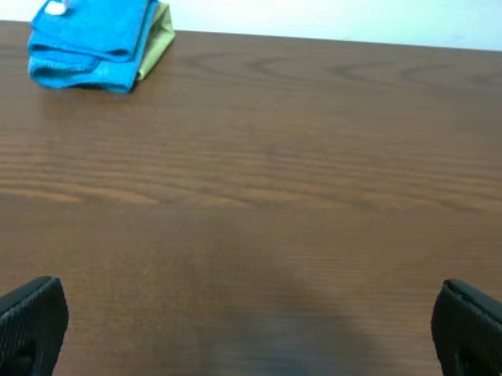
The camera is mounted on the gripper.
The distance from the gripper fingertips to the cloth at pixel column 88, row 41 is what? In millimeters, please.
413 mm
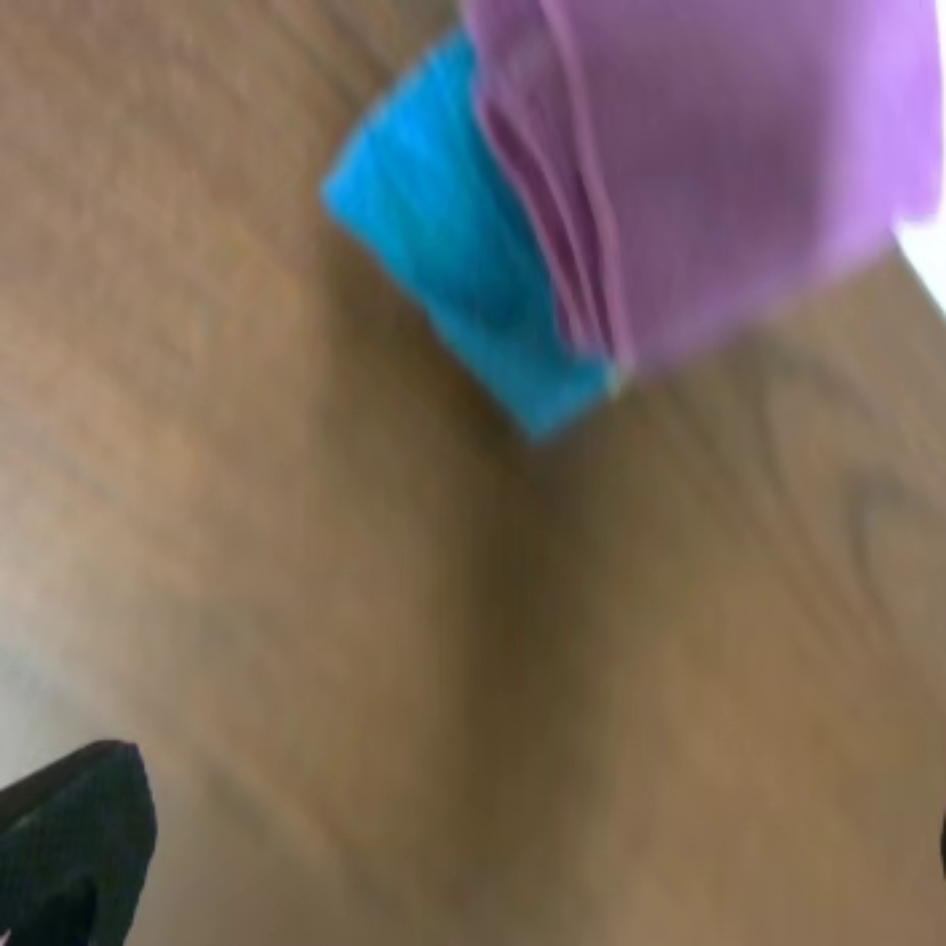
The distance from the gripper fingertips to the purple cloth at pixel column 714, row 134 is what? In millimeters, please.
191 mm
